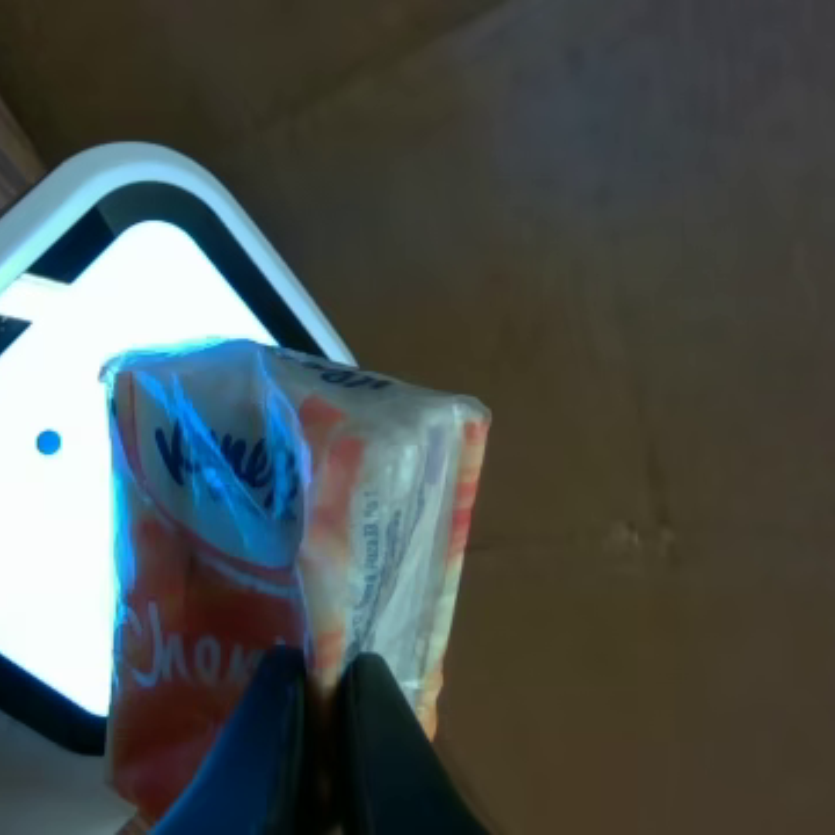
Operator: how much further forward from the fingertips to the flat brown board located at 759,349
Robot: About 92 millimetres.
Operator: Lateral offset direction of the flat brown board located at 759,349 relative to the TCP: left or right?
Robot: Right.
